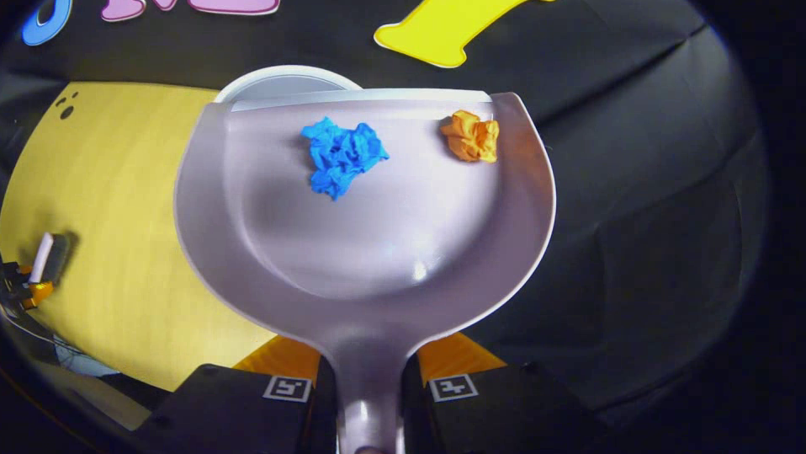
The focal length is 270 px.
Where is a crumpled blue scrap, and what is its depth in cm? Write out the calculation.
Pixel: (340, 155)
Edges: (310, 169), (376, 132)
Span in the image = √((376 − 310)² + (169 − 132)²) = 76 px
Real span ≈ 4.7 cm
Distance = focal length × real span ÷ span in the image = 270 × 4.7 ÷ 76 = 16.7 cm
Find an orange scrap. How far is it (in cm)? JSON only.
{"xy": [470, 136], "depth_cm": 15.6}
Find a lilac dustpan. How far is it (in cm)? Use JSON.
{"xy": [365, 237], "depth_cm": 15.7}
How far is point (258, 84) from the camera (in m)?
0.314
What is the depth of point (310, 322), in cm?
11.2
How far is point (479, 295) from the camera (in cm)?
11.4
